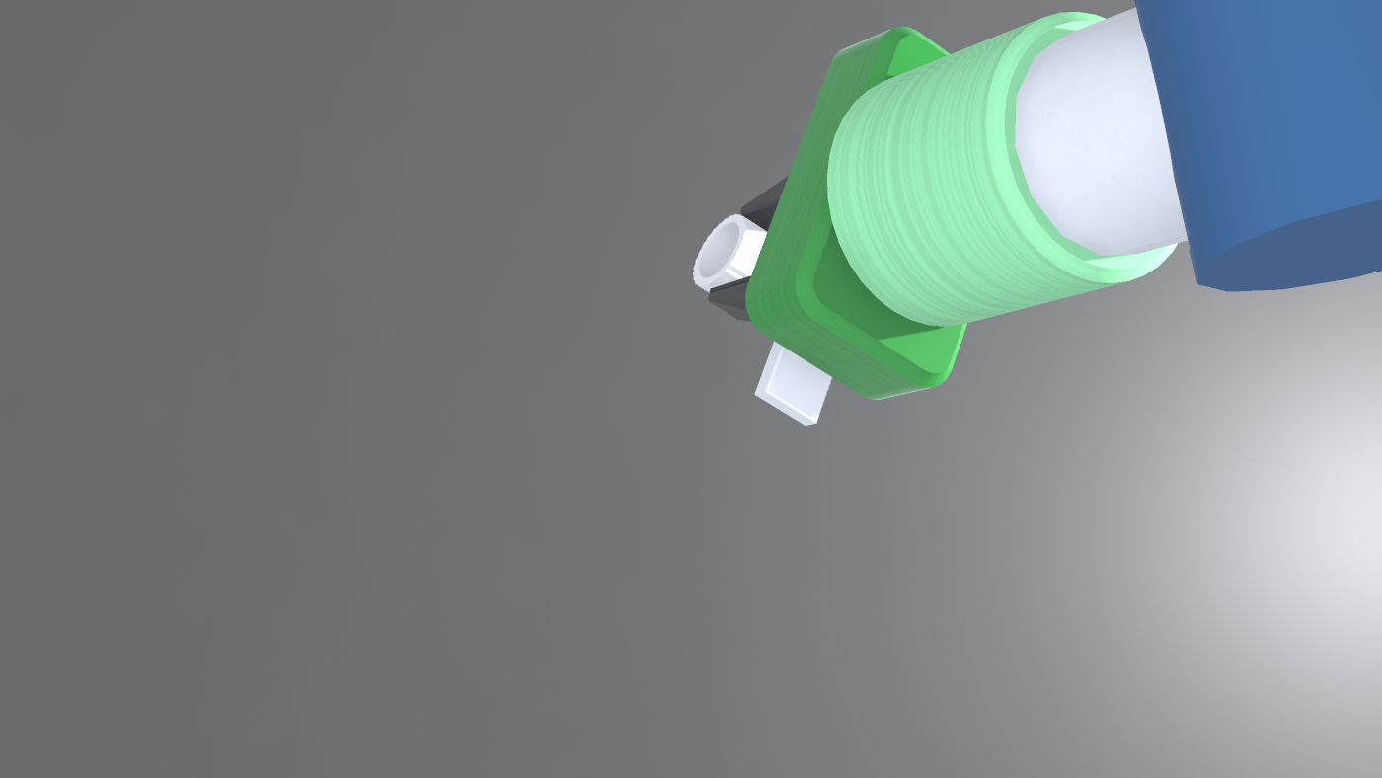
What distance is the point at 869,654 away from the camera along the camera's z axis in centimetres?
106.7

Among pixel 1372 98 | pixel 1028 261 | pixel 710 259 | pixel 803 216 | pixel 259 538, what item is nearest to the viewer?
pixel 1372 98

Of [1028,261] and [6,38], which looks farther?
[6,38]

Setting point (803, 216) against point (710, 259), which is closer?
point (803, 216)

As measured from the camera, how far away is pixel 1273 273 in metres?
0.565

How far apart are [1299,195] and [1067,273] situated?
0.311ft

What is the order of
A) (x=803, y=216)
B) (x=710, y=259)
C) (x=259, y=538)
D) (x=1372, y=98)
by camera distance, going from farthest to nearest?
(x=259, y=538) → (x=710, y=259) → (x=803, y=216) → (x=1372, y=98)

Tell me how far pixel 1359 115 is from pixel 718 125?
0.610m

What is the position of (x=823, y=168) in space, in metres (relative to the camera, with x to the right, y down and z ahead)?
(0.034, -0.057, 0.668)

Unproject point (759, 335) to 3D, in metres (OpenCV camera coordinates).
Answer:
(0.029, -0.023, 1.094)

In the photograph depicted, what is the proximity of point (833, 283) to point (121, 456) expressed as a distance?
0.506m

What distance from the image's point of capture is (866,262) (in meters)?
0.648

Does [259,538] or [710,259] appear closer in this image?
[710,259]

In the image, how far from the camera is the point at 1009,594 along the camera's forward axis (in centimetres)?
107.4

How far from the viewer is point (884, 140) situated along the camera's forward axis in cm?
63.4

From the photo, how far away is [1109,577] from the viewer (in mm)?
1076

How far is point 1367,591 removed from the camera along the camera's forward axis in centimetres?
107.8

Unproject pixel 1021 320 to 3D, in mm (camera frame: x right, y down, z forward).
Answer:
(140, -29, 1099)

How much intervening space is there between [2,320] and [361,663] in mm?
211

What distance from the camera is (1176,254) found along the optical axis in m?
1.107

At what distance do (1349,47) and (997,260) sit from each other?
0.117 m

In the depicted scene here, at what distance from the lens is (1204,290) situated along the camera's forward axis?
1.104 m

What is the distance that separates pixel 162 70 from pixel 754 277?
51.7 cm
